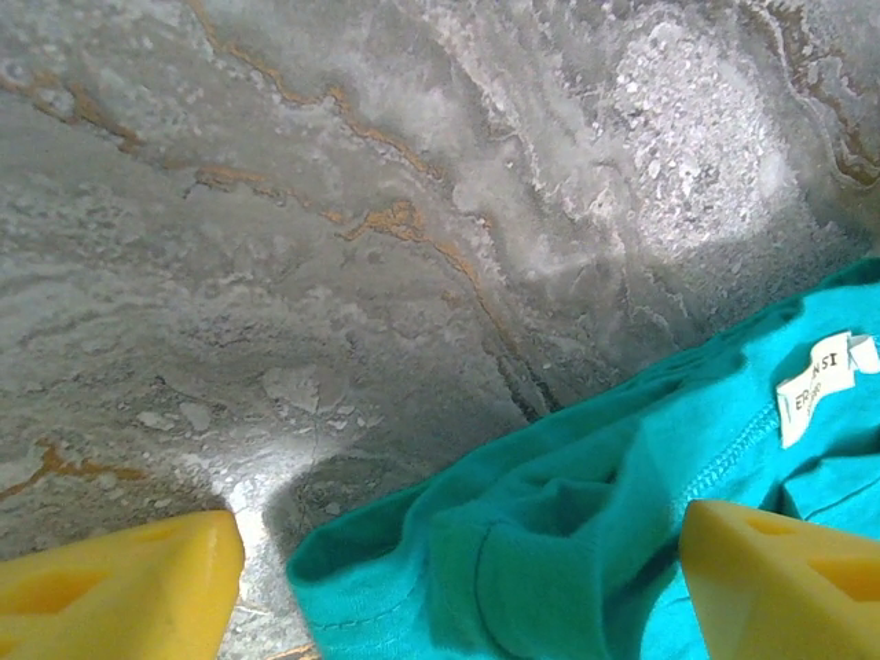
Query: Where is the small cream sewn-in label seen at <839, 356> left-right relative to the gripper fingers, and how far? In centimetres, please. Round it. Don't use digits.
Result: ten centimetres to the right
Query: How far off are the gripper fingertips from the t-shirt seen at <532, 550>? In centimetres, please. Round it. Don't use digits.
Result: two centimetres
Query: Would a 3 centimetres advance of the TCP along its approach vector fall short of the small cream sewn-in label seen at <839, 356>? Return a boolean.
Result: true
